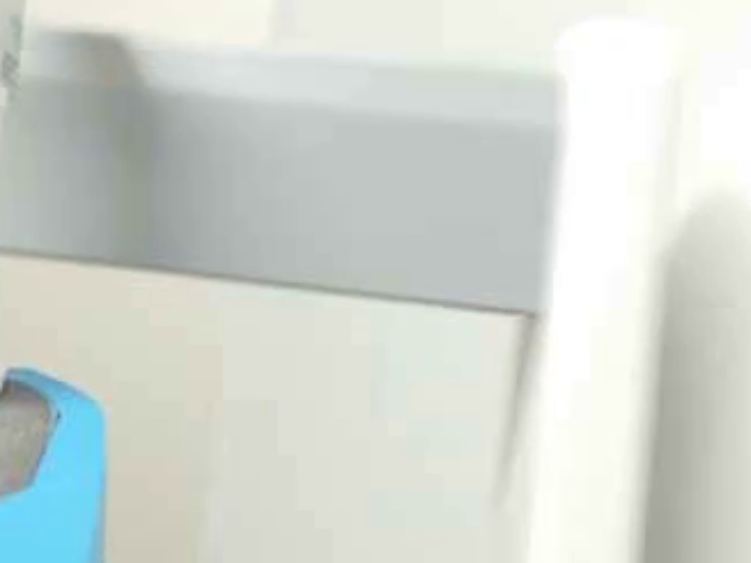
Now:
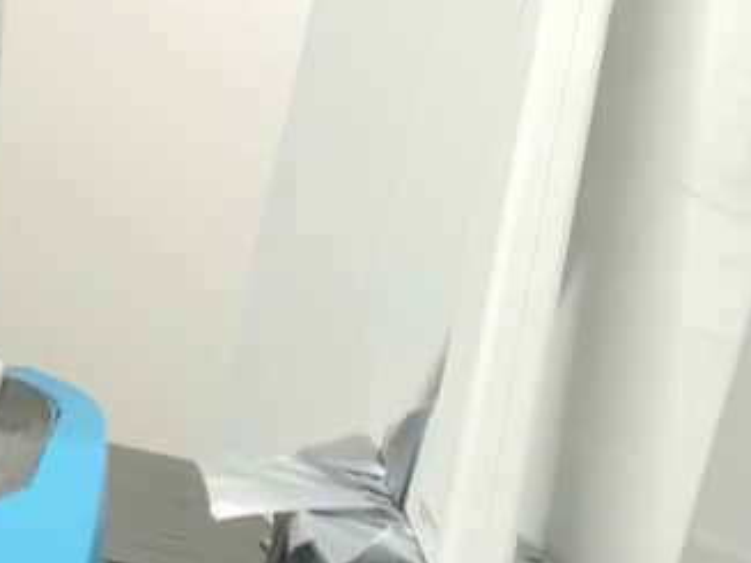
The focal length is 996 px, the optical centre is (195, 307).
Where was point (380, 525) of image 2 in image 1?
out of view
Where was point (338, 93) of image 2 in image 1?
[288, 330]
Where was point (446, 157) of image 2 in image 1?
[419, 528]
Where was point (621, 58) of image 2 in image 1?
[650, 516]
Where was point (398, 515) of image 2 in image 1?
out of view
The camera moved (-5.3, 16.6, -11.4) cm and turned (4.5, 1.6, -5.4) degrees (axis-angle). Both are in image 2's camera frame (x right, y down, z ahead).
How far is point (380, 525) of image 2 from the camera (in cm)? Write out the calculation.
Match in image 1: out of view, so can't triangulate
Depth: about 32.5 cm
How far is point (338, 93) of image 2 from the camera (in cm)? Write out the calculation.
Match in image 1: (288, 330)
Lens distortion: small
Corrected for the turn = (288, 330) rotated by (-4.5, -1.6, 5.4) degrees = (254, 416)
Disparity in y = 416 - 93 = 323 px
Pixels from centre = 416 - 307 = 109 px
Depth = (focal length * move down - pixels from centre * move ahead) / disparity = (996 * 16.6 - 109 * (-11.4)) / 323 = (16533.6 - (-1242.6)) / 323 = 17776.2 / 323 = 55.0 cm
